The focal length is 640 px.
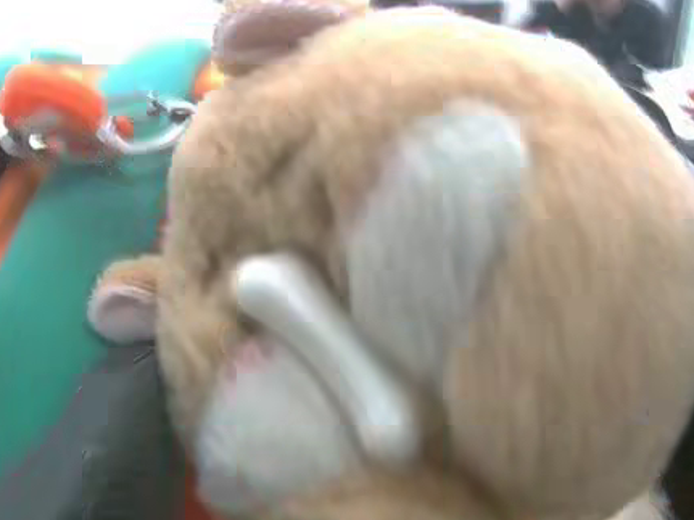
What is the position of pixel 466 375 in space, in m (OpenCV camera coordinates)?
(0.012, 0.012, 0.064)

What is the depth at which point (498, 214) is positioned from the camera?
2.45 inches

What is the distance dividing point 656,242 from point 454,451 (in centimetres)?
3.0

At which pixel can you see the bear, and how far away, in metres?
(453, 298), 0.064 metres

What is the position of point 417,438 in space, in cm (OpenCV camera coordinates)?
(0.7, 1.9, 6.6)

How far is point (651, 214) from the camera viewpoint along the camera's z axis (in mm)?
63

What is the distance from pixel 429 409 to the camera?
66 millimetres

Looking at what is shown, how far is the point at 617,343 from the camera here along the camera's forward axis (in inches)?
2.40

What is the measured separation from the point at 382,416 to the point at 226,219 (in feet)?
0.099

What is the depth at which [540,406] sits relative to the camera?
6.1 cm

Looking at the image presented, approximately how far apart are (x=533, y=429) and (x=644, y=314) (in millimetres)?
16

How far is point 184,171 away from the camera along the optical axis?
3.20 inches

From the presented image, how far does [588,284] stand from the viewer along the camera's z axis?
61 millimetres

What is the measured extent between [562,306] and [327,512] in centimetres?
3.3

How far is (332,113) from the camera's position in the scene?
71 mm
